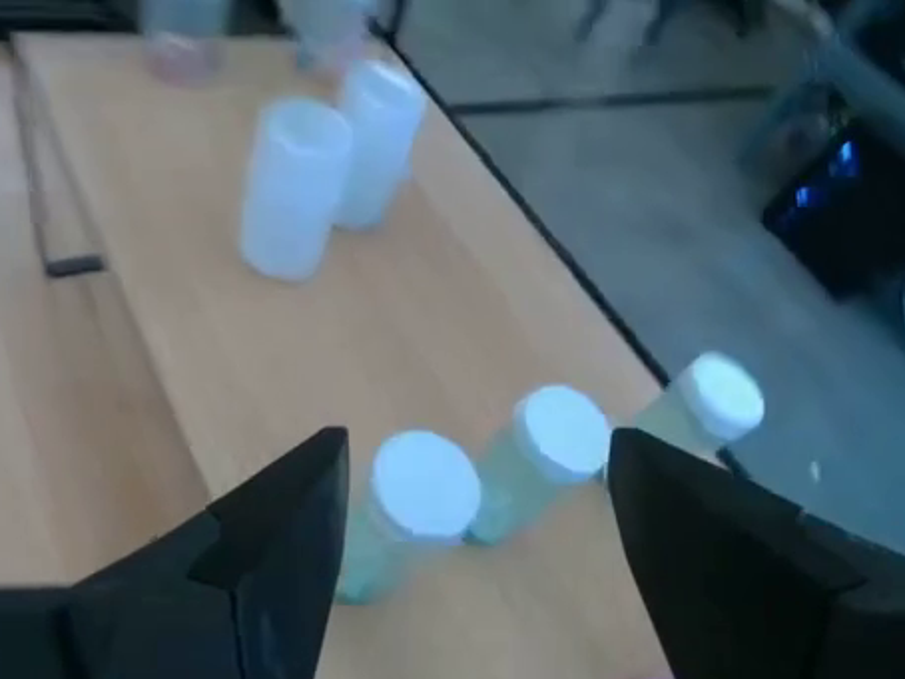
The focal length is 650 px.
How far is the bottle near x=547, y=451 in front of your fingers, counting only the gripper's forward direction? 5.2 centimeters.
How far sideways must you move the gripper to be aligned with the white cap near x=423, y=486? Left by 0.8 centimeters.
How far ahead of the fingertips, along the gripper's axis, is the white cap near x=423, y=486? 3.1 centimeters.
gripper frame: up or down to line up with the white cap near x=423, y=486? Down.
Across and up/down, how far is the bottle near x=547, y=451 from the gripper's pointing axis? Right by 2.4 centimeters; down by 2.7 centimeters.
